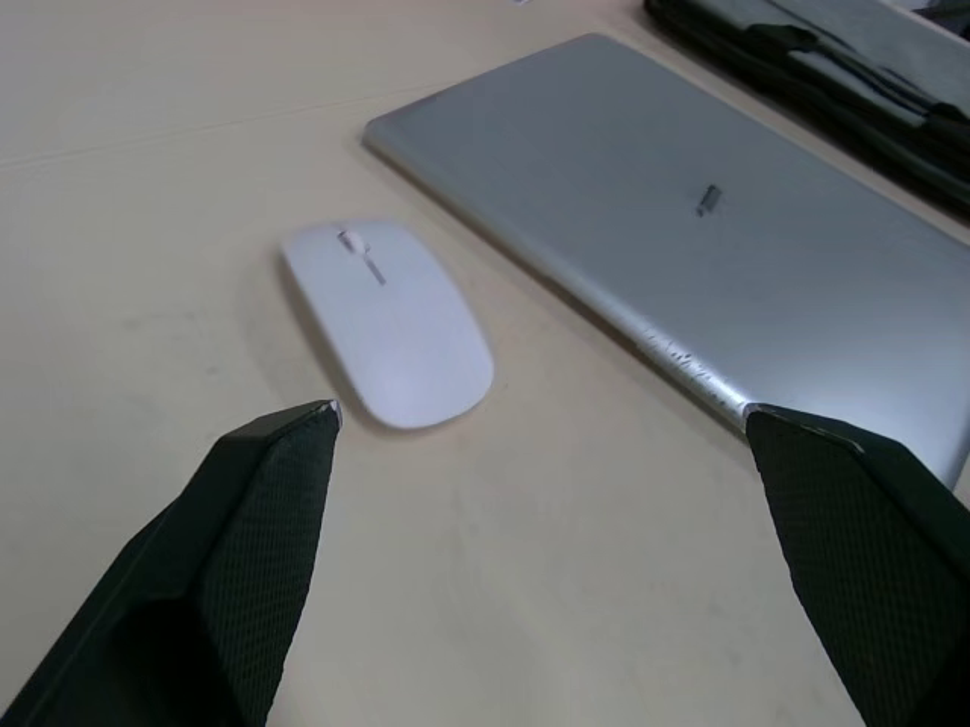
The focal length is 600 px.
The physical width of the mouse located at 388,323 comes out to five centimetres.
